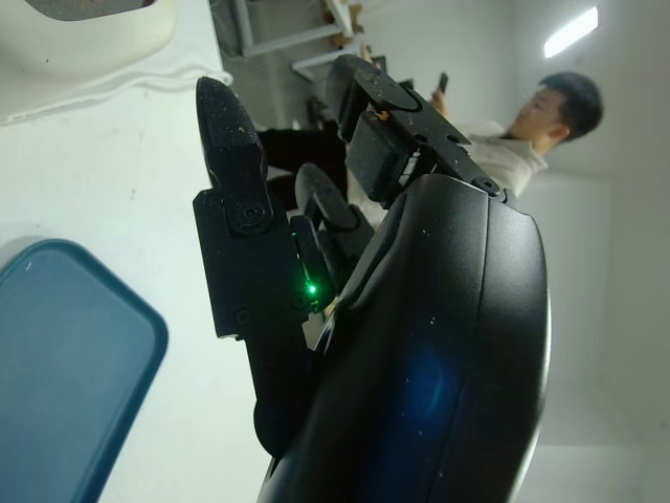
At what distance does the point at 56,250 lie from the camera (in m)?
0.244

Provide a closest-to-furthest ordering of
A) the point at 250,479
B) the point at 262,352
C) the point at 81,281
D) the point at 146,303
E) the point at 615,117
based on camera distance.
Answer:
the point at 262,352 < the point at 81,281 < the point at 146,303 < the point at 250,479 < the point at 615,117

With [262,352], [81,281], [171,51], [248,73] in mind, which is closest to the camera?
[262,352]

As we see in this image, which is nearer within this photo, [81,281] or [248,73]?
[81,281]

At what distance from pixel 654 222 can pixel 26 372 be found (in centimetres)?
346.8

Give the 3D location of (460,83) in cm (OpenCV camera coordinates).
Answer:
(118.2, -140.7, 271.4)

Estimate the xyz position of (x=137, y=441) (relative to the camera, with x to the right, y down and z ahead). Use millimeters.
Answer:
(-186, 195, 311)

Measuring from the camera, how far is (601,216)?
2.713 m

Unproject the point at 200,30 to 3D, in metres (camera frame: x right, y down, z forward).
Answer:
(-0.186, -0.325, 0.472)

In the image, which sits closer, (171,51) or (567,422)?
(171,51)

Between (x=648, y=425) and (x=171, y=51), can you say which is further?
(x=648, y=425)

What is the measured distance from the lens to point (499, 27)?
8.441ft

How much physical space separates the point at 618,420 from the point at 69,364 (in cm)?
404.3

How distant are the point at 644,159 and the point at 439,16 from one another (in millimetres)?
1967

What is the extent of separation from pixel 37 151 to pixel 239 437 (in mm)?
454

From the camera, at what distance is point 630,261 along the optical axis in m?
2.537

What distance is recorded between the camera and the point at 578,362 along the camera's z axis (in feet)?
9.561

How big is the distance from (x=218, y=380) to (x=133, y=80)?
39.2 centimetres

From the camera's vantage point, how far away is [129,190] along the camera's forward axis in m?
0.323

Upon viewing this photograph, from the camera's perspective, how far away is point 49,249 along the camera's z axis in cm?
24.0

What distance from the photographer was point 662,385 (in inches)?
94.02

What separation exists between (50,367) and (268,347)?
0.272 metres

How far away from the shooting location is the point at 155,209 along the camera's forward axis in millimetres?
356
